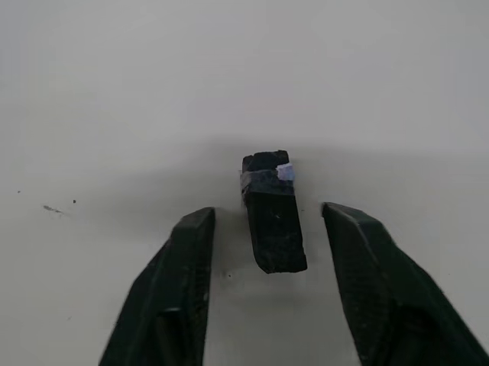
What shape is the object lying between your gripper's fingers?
Roughly rectangular, longer than wide
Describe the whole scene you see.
A small, dark, oblong block with a pale patch near one end lies on a plain whitish surface. My two dark gripper fingers reach in from the bottom of the view, one on either side of it. The surface has a few small dark marks and is otherwise bare.
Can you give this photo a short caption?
Small black block between gripper fingers
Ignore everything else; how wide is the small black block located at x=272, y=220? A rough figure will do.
15 mm
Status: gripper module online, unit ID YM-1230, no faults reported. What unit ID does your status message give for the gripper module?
The gripper module's unit ID is YM-1230.
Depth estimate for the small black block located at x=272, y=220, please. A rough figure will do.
Depth: 94 mm.
